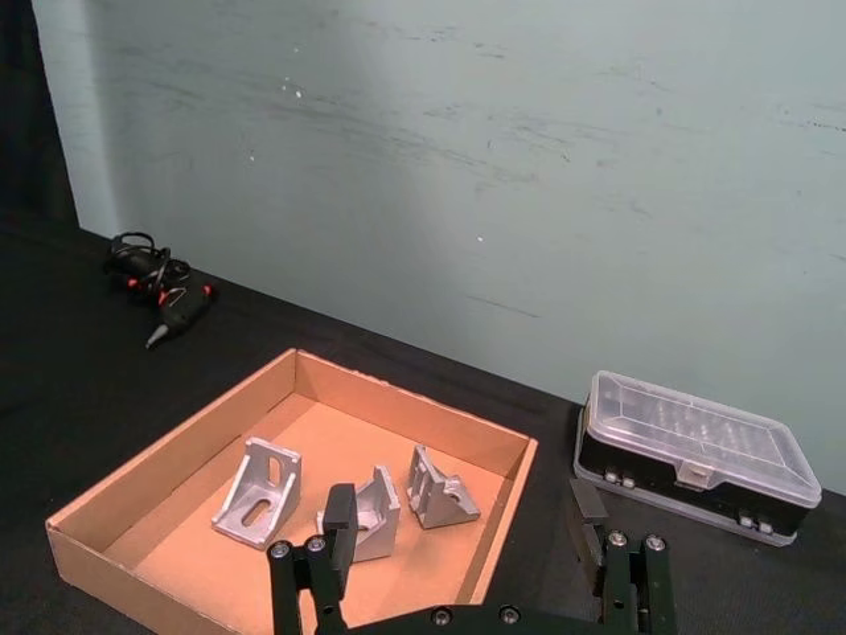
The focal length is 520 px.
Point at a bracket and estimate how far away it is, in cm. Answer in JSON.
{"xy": [242, 519], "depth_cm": 30.2}
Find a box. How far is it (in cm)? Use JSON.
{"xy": [709, 462], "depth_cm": 35.7}
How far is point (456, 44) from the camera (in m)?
0.657
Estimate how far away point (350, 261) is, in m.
0.843
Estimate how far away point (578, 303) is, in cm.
72.0
